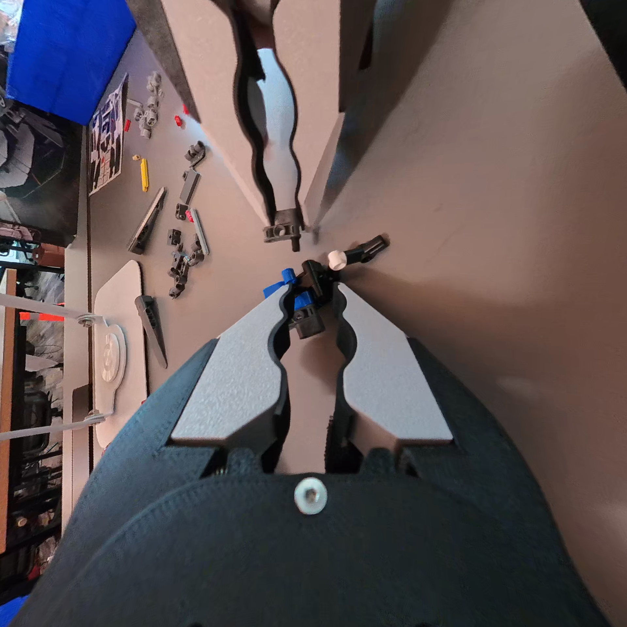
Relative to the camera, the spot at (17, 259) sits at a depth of 3734 mm.
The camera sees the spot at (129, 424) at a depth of 66 mm.
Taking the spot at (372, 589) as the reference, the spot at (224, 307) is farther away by 181 mm.
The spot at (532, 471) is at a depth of 100 mm.
